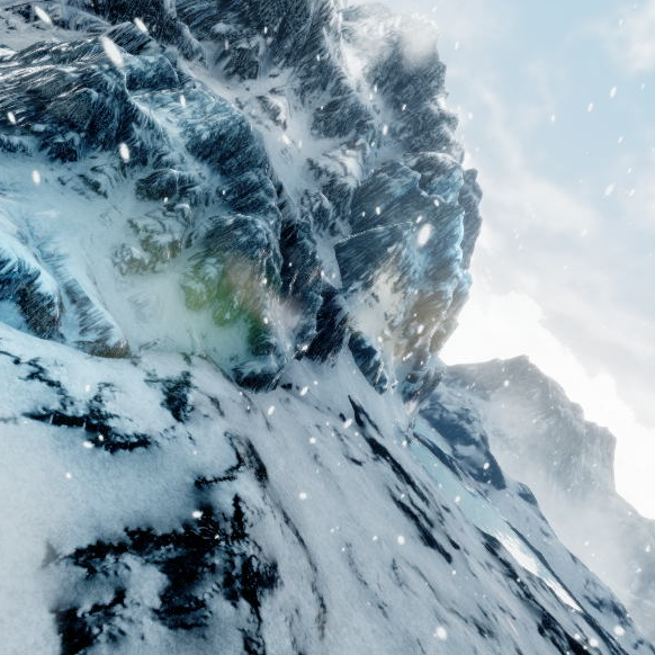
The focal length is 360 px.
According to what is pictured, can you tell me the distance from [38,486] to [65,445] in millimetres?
574

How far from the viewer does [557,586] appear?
32.3 metres

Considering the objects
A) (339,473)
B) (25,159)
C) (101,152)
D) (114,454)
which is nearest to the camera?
(114,454)

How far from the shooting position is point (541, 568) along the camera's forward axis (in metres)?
33.2

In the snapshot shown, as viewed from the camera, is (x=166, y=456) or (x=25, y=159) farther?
(x=25, y=159)

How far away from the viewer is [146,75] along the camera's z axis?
10.3 meters

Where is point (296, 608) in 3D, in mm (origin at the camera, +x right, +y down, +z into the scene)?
(-389, 3567, 4667)

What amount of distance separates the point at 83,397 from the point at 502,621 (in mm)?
12901

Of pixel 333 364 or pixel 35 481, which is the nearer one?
pixel 35 481

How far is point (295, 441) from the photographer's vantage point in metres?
9.21

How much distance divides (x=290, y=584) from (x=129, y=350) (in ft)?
14.2

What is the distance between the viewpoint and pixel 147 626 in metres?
3.32

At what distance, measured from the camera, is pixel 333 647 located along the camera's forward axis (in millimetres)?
4795

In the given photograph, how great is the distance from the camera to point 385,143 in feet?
104

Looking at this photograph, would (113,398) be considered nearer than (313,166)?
Yes

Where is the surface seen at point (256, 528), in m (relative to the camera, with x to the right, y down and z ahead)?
(-0.99, 2.79, 5.09)

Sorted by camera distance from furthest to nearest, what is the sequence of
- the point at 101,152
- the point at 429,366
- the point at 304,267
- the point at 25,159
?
the point at 429,366, the point at 304,267, the point at 101,152, the point at 25,159

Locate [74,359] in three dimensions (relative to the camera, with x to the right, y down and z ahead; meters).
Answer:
(-3.60, 0.45, 5.17)

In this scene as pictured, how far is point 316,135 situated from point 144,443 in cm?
2537

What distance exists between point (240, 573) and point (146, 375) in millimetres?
3389

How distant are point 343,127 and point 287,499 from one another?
89.3ft

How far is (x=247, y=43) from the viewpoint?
21.1 metres

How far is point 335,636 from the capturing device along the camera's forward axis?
197 inches
